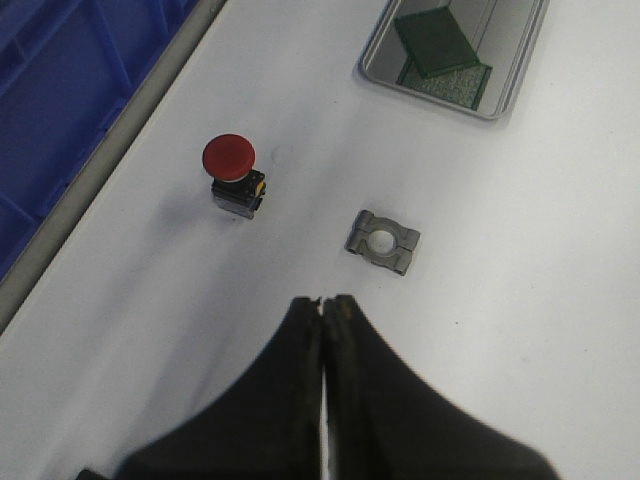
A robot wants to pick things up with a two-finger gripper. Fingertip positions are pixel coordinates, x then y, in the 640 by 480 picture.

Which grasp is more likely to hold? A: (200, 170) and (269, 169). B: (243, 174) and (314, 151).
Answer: A

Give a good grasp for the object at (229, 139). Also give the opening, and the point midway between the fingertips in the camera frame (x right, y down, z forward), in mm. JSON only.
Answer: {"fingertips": [[197, 187], [270, 164]], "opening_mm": 59, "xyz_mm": [-67, -33, 382]}

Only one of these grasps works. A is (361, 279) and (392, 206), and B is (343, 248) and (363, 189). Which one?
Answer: A

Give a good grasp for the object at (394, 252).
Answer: [[367, 276], [394, 211]]

